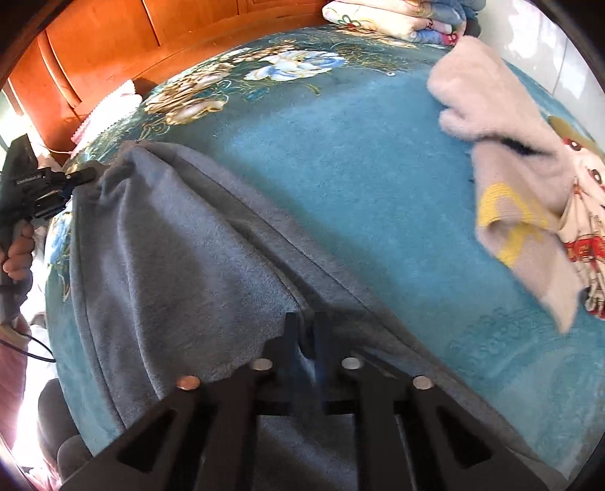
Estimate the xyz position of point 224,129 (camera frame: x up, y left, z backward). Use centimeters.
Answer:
(15.2, 8.9, -22.8)

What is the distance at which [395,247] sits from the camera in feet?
0.471

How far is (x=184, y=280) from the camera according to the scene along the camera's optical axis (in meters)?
0.146

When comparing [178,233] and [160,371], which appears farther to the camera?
[178,233]

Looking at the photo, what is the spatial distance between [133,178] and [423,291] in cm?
29.5

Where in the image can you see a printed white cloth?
(585,234)

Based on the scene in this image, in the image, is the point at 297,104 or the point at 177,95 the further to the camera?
the point at 177,95

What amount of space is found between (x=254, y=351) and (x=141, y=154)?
0.245 meters

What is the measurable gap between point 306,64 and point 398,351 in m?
0.453

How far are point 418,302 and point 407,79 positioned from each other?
1.156 feet

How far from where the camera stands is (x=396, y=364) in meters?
0.107

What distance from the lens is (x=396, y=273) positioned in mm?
136

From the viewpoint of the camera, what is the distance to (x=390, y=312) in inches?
4.71

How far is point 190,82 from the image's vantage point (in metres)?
0.343

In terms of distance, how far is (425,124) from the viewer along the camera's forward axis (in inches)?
7.79

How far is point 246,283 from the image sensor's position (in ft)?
0.451

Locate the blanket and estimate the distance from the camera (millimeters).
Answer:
(359,159), 180 millimeters

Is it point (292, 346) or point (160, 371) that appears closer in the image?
point (292, 346)

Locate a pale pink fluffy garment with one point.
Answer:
[503, 150]

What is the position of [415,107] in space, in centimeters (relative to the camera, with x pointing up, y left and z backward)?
(18.8, -14.1, -21.4)
